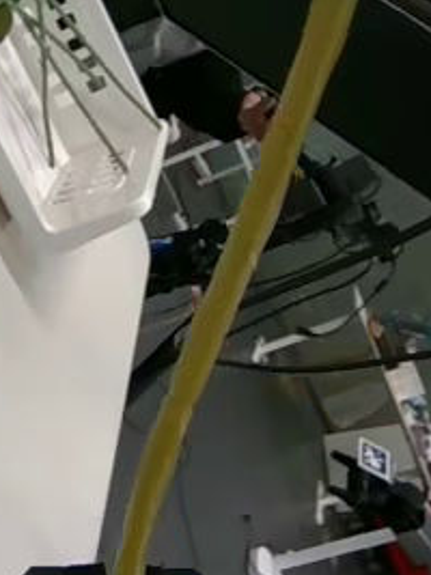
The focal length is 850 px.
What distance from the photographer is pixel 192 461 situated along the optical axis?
11.817 feet

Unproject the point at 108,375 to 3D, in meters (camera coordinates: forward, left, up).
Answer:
(0.830, 0.104, -0.084)

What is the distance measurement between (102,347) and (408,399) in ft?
16.98

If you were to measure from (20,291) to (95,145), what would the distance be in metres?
0.27

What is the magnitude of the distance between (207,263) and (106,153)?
430 millimetres

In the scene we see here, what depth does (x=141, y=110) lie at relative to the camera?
0.88 meters

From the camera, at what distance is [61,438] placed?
0.68 m

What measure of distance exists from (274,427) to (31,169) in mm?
4619

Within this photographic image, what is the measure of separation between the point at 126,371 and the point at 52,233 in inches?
9.38

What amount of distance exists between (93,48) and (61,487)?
0.46 m

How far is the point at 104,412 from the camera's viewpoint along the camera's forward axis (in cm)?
78.5

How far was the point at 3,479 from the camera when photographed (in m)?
0.57

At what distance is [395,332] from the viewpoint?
5.97 m

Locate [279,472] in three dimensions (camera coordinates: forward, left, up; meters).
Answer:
(4.977, -0.341, -1.020)

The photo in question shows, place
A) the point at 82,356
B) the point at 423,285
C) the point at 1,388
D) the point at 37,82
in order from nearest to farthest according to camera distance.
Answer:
the point at 1,388 → the point at 82,356 → the point at 37,82 → the point at 423,285

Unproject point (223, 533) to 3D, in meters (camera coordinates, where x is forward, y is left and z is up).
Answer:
(3.640, -0.020, -0.992)

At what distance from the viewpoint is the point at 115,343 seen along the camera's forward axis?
0.88m

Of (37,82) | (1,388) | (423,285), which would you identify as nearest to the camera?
(1,388)

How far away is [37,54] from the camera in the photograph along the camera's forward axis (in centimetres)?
86.5

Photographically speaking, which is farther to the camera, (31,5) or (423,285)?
(423,285)

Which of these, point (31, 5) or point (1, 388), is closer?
point (1, 388)

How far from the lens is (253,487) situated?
435.7 cm
